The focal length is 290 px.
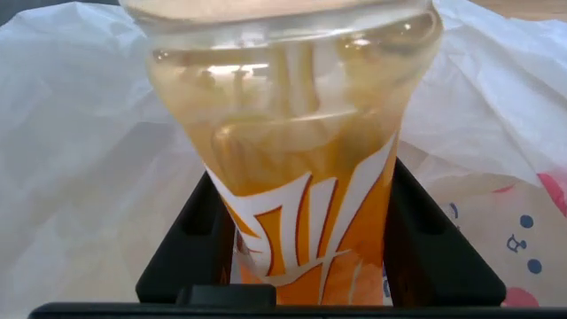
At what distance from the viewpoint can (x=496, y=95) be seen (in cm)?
12.8

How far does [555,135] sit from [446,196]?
0.061 metres

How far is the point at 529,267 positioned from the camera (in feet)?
0.490

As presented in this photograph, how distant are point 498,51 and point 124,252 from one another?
0.194 m

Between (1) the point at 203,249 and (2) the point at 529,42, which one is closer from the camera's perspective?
(1) the point at 203,249

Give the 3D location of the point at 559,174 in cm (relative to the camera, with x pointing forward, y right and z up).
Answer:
(13.2, 12.9, -0.5)

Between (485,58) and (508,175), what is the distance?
60 millimetres

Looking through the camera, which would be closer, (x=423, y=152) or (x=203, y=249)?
(x=203, y=249)

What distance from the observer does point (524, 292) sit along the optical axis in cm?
14.6

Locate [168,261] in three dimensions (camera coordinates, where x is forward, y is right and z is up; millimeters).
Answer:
(72, -28, -25)

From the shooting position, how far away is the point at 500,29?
4.74 inches

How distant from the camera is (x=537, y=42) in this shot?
11.7cm

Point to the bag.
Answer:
[79, 178]

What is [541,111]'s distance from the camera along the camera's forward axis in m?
0.123

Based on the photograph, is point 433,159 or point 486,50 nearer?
point 486,50

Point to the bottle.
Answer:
(300, 178)

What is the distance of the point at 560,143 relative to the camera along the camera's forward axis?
12.5cm

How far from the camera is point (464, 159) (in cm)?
14.7
